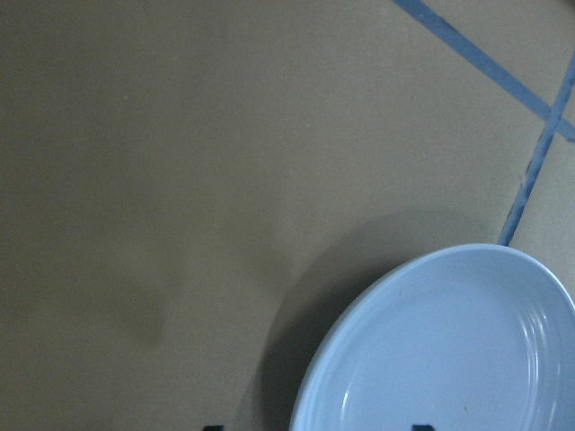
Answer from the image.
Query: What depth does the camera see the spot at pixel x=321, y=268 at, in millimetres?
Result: Maybe 214 millimetres.
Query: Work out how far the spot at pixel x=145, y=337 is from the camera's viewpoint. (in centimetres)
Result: About 19 centimetres from the camera.
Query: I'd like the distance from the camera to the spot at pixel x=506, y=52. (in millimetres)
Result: 242 millimetres.
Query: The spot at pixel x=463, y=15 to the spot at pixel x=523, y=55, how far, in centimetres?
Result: Estimated: 5 centimetres.
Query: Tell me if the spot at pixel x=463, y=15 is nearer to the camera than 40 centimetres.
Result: yes
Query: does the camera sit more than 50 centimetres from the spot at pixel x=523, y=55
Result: no
